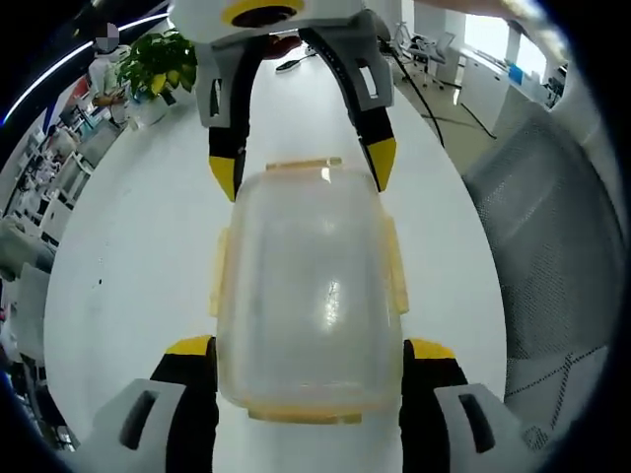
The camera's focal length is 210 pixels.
What depth does the camera see the spot at pixel (402,206) at? [centimeters] Leave out the unit.
Answer: 21.6
Find the depth of the spot at pixel (176,277). [centimeters] Leave out the unit.
Answer: 20.7
Estimate how far the spot at pixel (402,206) lies from the spot at pixel (176,277) in the physical scene. [centimeters] Leave out the unit.
Answer: 27.4
What's the z-distance of the spot at pixel (183,365) from the camera? [centimeters] Leave out the unit.
Answer: 6.7
distance from camera to the spot at pixel (203,233)? [centimeters] Leave out the unit.
Answer: 23.0
what depth is the spot at pixel (285,310) at
[centimeters] Leave out the unit.
Answer: 15.6
Which is farther out, the spot at pixel (153,284) or the spot at pixel (464,118)?
Answer: spot at pixel (464,118)
In the actual world, the spot at pixel (285,310) is how far from the spot at pixel (153,284)? [centimeters] Leave out the unit.
Answer: 19.0
